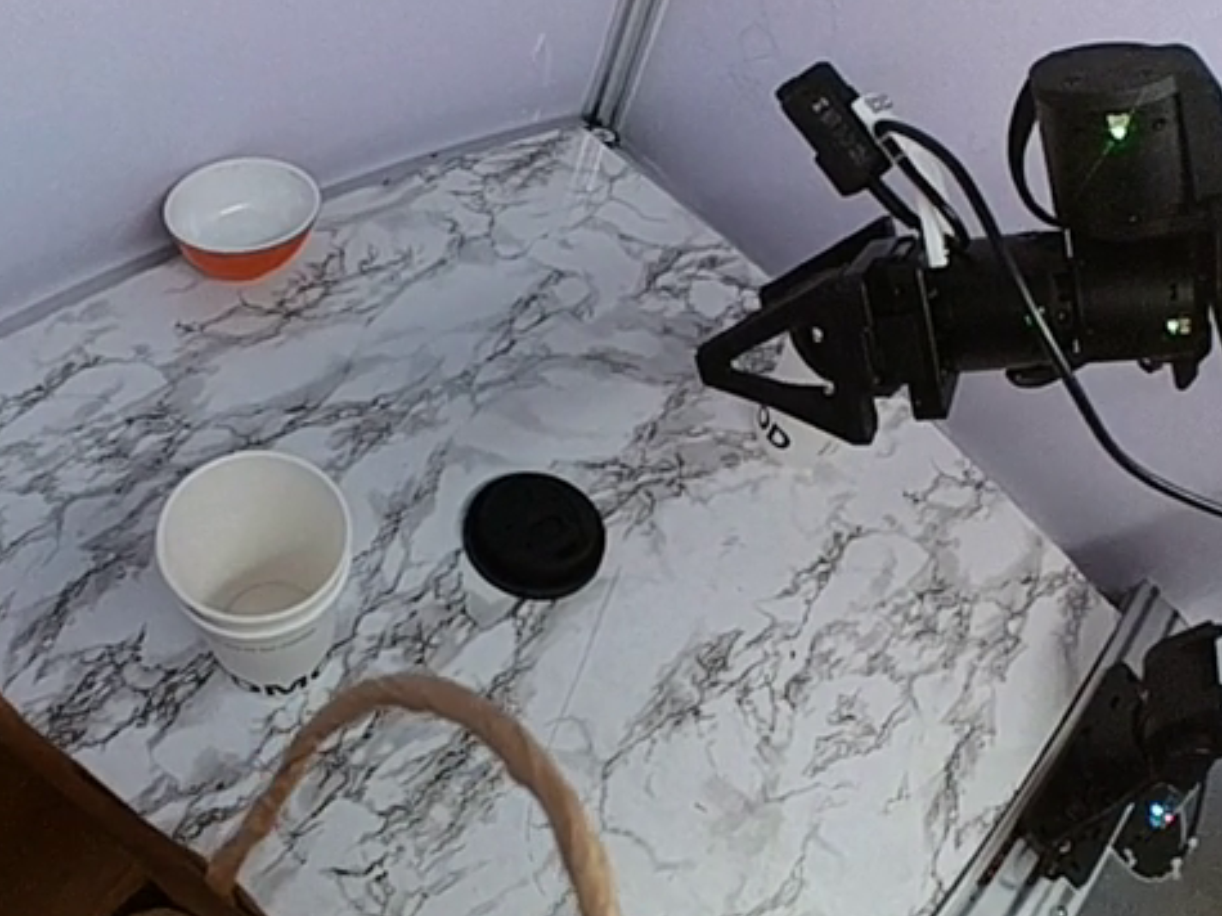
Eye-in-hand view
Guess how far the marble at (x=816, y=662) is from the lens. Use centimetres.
55.1 centimetres.

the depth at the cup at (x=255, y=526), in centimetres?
39.0 centimetres.

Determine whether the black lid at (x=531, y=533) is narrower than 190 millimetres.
Yes.

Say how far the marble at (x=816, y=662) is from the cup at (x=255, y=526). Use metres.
0.350 metres.

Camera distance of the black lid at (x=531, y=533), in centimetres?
52.5 centimetres.

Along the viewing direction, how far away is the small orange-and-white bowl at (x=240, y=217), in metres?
0.591 metres.

